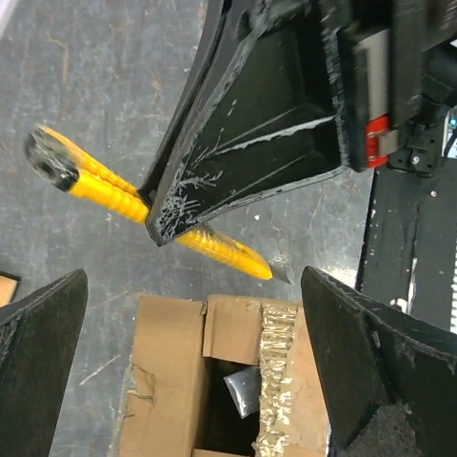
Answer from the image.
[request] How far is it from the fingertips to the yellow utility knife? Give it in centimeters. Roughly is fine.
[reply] Estimated at 7 cm.
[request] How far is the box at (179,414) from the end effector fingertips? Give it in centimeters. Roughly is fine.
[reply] Around 18 cm, I'd say.
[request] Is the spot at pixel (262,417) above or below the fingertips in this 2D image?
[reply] In the 2D image, the spot at pixel (262,417) is below the fingertips.
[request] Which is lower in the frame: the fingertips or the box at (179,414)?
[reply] The box at (179,414) is lower in the frame.
